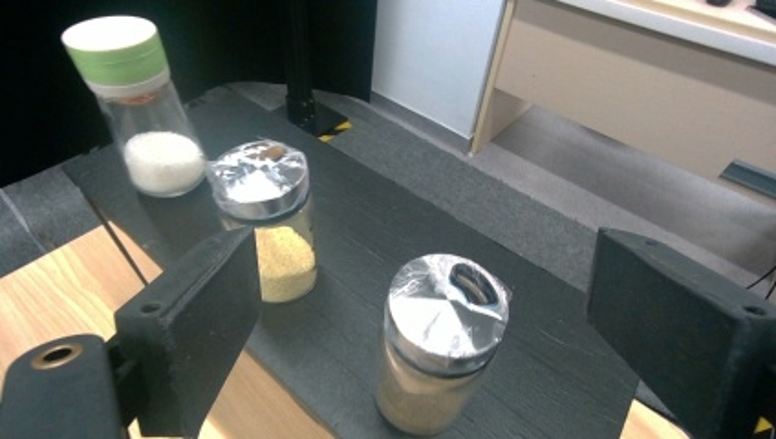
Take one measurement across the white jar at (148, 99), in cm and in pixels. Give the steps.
Physical size ≈ 6.3 cm
Opposite edges: (107, 120), (174, 87)
Size in the image = √((174 − 107)² + (120 − 87)²) = 75 px
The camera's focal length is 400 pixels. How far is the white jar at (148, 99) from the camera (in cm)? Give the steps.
Distance = focal length × physical size ÷ size in the image = 400 × 6.3 ÷ 75 = 33.6 cm
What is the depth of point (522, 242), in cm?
168.5
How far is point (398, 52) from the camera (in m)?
1.98
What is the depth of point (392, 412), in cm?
25.2
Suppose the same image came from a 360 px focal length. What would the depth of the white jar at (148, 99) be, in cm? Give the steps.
Distance = focal length × physical size ÷ size in the image = 360 × 6.3 ÷ 75 = 30.2 cm
